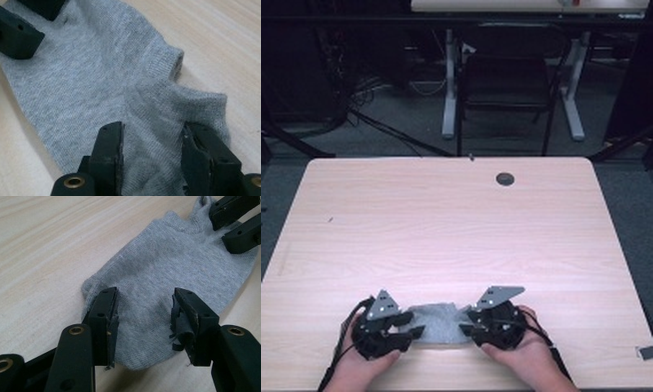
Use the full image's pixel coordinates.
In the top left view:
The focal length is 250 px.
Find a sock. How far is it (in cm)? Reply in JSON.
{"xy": [101, 63], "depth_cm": 12.8}
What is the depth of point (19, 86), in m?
0.128
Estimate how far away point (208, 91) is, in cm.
13.2
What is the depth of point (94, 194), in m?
0.063
